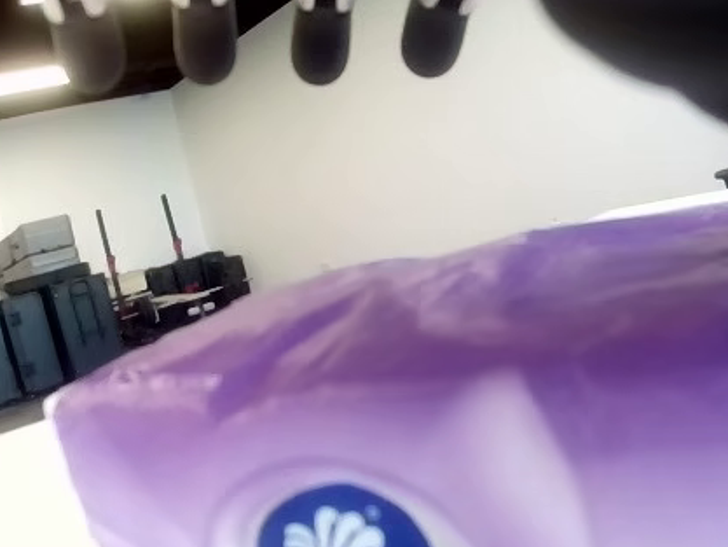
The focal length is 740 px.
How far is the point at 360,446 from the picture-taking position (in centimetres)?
9.0

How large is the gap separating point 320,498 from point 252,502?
0.50 inches

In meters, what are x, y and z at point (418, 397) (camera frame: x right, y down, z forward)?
(0.006, 0.015, 0.085)

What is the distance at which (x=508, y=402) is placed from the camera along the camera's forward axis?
0.257 ft

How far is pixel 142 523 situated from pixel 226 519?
0.076 ft

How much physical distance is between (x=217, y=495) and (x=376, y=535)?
0.028 m

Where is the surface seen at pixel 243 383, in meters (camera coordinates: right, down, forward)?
(-0.017, 0.016, 0.105)

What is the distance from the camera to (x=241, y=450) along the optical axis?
10.1 cm

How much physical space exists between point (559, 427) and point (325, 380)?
0.034m

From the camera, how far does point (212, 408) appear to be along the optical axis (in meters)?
0.106

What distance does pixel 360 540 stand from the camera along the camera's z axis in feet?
0.300

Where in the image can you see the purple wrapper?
(482, 518)

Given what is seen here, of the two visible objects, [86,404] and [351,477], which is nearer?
[351,477]

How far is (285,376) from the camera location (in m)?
0.102

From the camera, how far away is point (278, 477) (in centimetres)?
9.7

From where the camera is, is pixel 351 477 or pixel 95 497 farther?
pixel 95 497

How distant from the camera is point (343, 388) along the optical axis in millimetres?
93
